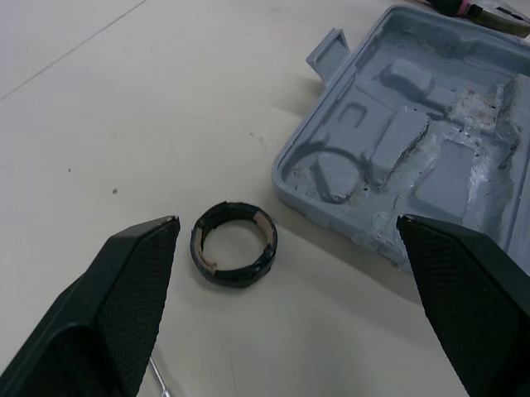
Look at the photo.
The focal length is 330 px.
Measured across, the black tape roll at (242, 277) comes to 1.6in.
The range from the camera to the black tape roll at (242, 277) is 5.8in.
